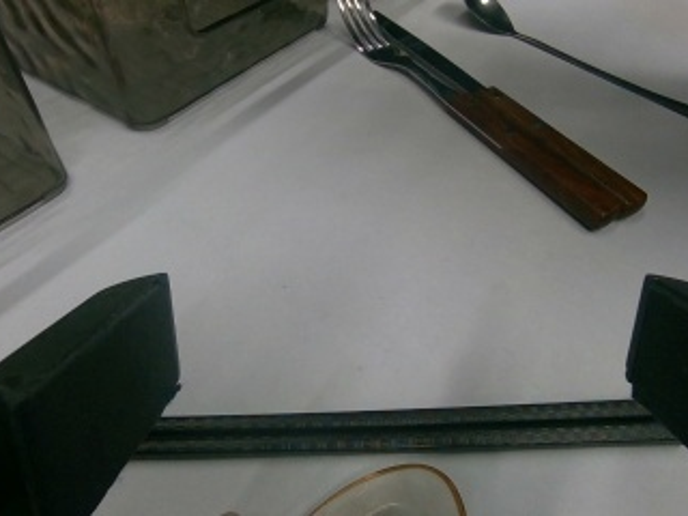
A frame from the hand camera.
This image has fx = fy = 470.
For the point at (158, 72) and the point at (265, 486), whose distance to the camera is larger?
The point at (158, 72).
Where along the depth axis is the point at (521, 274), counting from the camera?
~175 millimeters.
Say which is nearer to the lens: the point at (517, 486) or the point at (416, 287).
The point at (517, 486).
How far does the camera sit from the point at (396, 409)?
~137 millimeters.
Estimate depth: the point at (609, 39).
~317 millimeters.
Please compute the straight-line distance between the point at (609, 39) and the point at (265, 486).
~354 millimeters.
